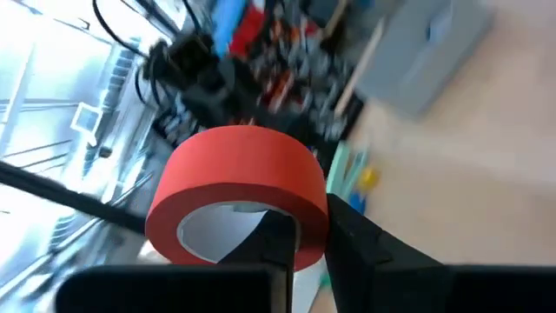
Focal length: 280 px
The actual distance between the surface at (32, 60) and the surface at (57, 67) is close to 0.28 m.
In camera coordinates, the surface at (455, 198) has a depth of 0.32 m.
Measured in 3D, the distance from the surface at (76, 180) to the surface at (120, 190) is 0.54 m.
